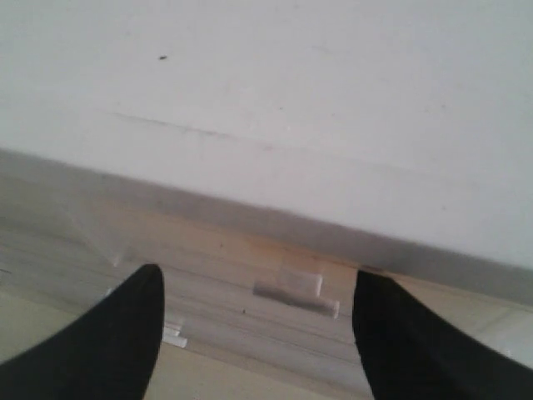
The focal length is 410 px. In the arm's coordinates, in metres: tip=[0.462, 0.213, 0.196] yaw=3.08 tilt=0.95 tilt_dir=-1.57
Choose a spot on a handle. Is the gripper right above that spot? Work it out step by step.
Handle: at (294, 294)
Going straight down, the gripper lands at: (284, 391)
Offset right in the image ≈ 0.010 m
Offset up in the image ≈ 0.007 m
Image right, in the arm's axes = (cos(yaw), sin(yaw)) = (cos(3.08), sin(3.08)) = (-0.998, 0.062)
Image up, in the arm's axes = (-sin(yaw), cos(yaw)) = (-0.062, -0.998)
Move = offset right × image right + offset up × image up = 0.010 × (-0.998, 0.062) + 0.007 × (-0.062, -0.998) = (-0.010, -0.006) m
Goal = tip + move = (0.462, 0.213) + (-0.010, -0.006) = (0.452, 0.207) m
Length of the move = √((-0.010)² + (-0.006)²) = 0.012 m
Lined up (within 0.02 m)? 0.012 < 0.02, so yes
